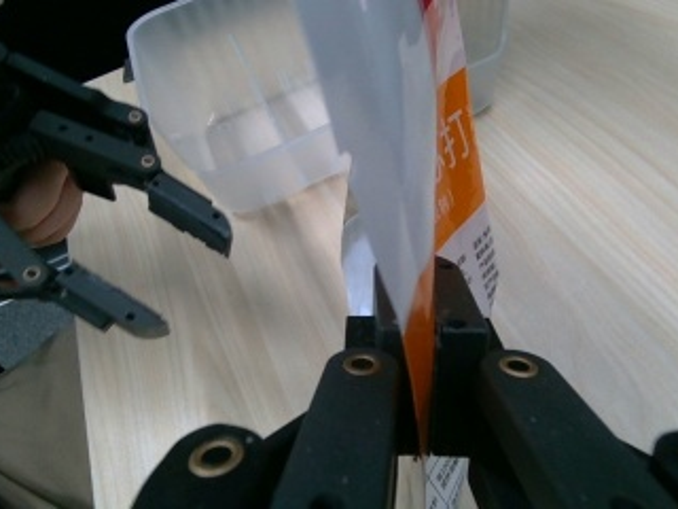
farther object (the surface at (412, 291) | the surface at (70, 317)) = surface at (70, 317)
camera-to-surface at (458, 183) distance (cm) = 12.1
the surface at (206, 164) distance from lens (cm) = 35.7
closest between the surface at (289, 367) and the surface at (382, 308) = surface at (382, 308)
